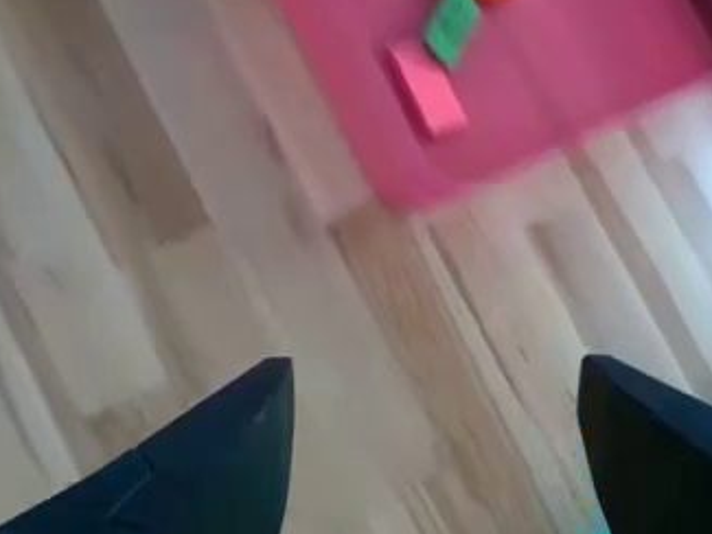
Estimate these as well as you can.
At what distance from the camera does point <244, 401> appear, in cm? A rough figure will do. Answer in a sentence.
Seen from the camera, point <244, 401> lies at a depth of 9 cm.
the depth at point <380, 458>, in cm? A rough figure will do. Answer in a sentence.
The distance between the lens and point <380, 458> is 30 cm.
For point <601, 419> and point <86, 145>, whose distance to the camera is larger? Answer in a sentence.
Measured from the camera, the farther of point <601, 419> and point <86, 145> is point <86, 145>.
